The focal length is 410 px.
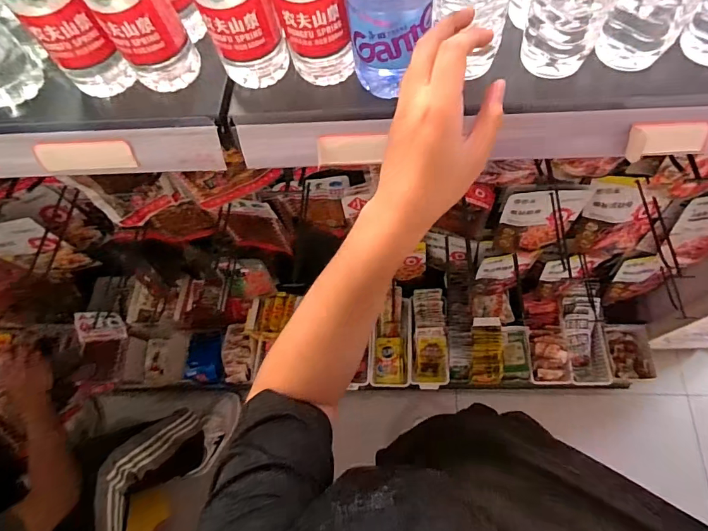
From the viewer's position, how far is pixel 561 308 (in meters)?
1.261

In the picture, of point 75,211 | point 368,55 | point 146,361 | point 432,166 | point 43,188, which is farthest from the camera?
point 146,361

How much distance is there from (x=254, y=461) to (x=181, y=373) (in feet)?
3.917

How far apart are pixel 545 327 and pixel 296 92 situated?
1.084 metres

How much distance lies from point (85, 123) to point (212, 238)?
29.21 inches

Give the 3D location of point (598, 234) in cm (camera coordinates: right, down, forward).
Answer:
(58.3, -7.5, 92.8)

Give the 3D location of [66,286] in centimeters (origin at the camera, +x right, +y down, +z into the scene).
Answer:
(-86.6, 6.2, 134.5)

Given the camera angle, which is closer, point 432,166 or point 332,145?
point 432,166

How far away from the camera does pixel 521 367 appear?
1.224 metres

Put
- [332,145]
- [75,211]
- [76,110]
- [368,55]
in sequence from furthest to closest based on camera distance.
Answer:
[75,211] → [76,110] → [332,145] → [368,55]

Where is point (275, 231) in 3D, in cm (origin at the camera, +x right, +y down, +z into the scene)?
(-18.3, -8.3, 100.7)

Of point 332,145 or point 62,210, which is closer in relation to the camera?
point 332,145

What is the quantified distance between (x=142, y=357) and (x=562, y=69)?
151.2cm

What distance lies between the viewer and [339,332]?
0.354m

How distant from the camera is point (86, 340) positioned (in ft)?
4.763

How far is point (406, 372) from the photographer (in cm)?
130.1

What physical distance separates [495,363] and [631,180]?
630 mm

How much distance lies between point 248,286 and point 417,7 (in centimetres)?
102.0

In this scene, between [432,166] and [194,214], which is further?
[194,214]

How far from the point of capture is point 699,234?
2.764 feet

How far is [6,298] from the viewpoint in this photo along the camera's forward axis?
3.945 feet

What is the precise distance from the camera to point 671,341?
1.289 m

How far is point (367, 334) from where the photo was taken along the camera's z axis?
38.1cm
